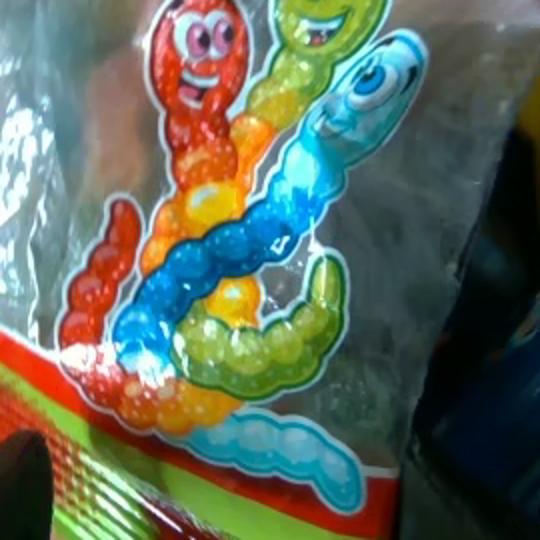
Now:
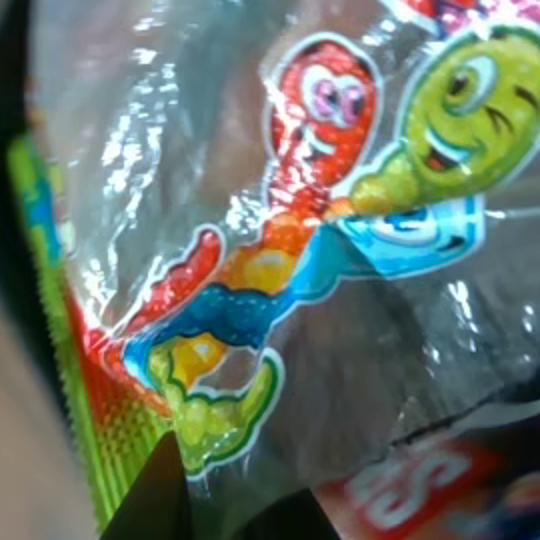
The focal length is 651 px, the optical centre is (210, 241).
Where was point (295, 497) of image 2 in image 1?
on the gripper
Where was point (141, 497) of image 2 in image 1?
on the gripper
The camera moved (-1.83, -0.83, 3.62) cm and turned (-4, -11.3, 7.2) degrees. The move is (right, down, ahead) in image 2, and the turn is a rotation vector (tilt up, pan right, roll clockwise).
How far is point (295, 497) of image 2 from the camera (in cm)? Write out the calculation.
Same point in image 1: it moves with the camera, so can't triangulate
Depth by eye ~ 7.1 cm
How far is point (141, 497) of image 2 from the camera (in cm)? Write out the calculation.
Same point in image 1: it moves with the camera, so can't triangulate
Depth by eye ~ 7.1 cm
